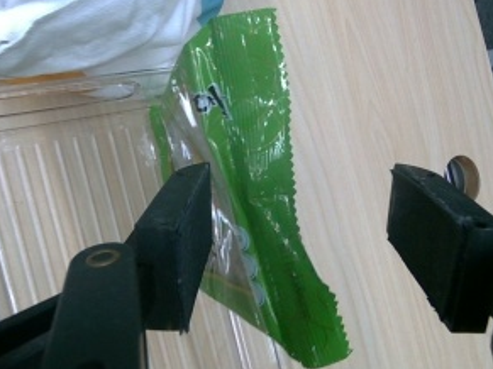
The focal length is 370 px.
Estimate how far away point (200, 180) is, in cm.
8.8
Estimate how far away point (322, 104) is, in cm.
30.0
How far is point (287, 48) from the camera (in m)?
0.291
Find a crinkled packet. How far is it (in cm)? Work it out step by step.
Position in the image: (221, 117)
Endpoints: (203, 27), (273, 339)
Size in pixels = sqrt((273 - 203)^2 + (339 - 27)^2) = 320 px
Physical size ≈ 10.6 cm
Depth = focal length * physical size / size in pixels = 370 * 10.6 / 320 = 12.3 cm
